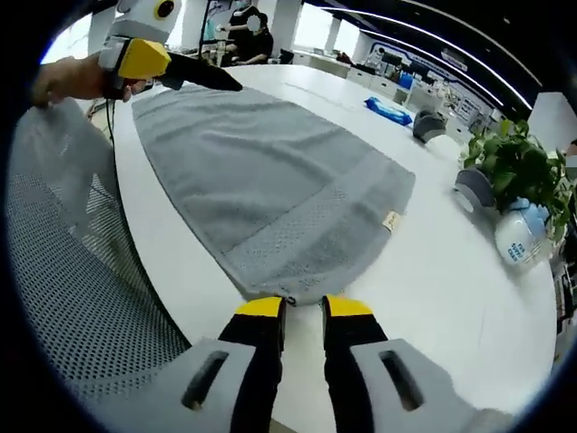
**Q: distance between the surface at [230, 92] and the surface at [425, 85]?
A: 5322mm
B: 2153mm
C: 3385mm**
C

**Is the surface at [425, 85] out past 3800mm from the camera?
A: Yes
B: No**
B

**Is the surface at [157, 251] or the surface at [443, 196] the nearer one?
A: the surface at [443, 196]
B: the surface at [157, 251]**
B

